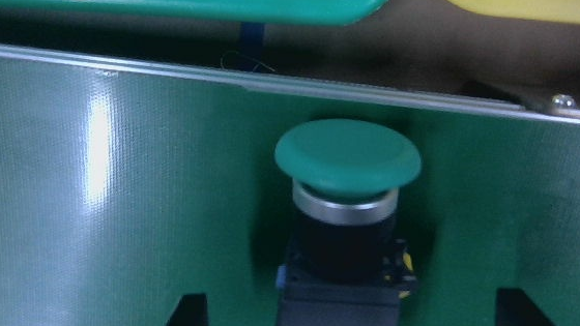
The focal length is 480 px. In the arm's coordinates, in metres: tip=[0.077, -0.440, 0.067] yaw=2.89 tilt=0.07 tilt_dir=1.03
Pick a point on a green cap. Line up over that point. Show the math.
Green cap: pixel (346, 157)
Where the gripper would land: (348, 302)
Offset right in the picture ≈ 0.000 m
Offset up in the picture ≈ 0.054 m
Picture right, in the arm's axes = (cos(yaw), sin(yaw)) = (cos(2.89), sin(2.89)) = (-0.969, 0.249)
Picture up, in the arm's axes = (-sin(yaw), cos(yaw)) = (-0.249, -0.969)
Move = offset right × picture right + offset up × picture up = 0.000 × (-0.969, 0.249) + 0.054 × (-0.249, -0.969) = (-0.013, -0.052) m
Goal = tip + move = (0.077, -0.440) + (-0.013, -0.052) = (0.064, -0.492) m
Length of the move = √((-0.013)² + (-0.052)²) = 0.054 m
Lined up to begin with (within 0.02 m)? 0.054 ≥ 0.02, so no
